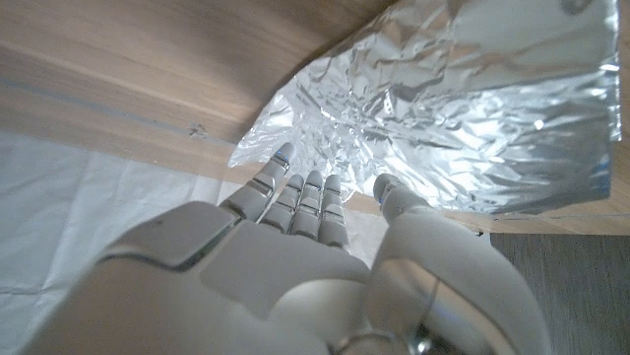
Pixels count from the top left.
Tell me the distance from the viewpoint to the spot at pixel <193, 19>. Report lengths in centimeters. ~13.0 cm
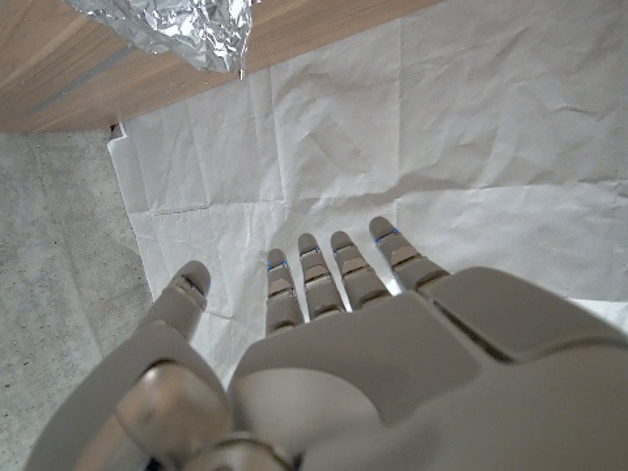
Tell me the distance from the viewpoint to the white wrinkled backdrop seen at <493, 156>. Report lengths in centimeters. ~41.8 cm
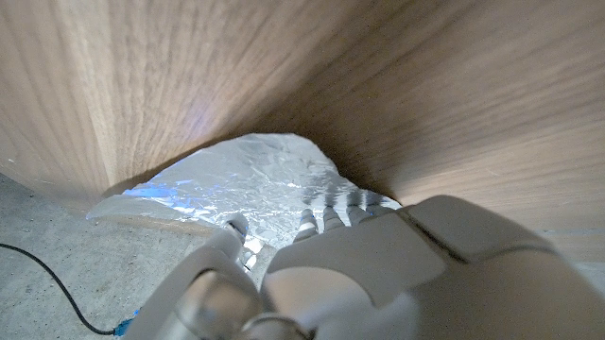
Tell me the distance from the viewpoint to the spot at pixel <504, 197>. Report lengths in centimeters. ~13.3 cm
